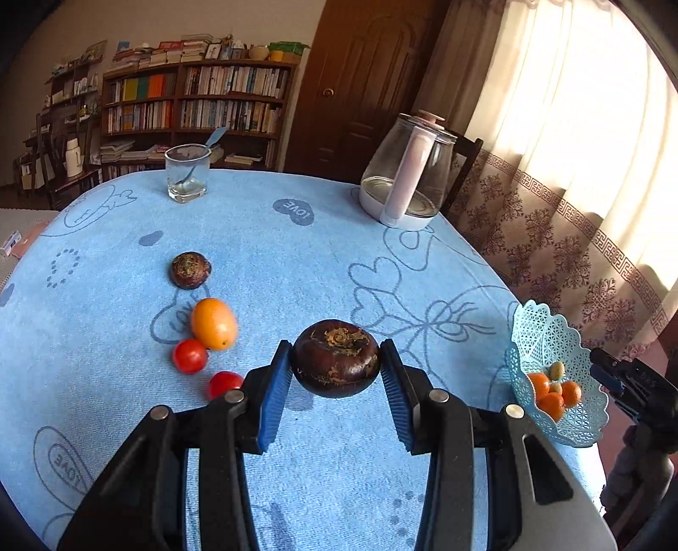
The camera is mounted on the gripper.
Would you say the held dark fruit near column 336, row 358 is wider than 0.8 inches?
Yes
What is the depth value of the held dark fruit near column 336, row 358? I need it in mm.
103 millimeters
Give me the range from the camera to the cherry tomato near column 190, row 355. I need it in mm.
161 millimeters
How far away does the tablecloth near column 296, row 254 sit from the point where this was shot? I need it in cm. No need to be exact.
30 centimeters
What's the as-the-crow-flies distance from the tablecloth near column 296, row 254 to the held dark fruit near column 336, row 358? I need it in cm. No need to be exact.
22 centimeters
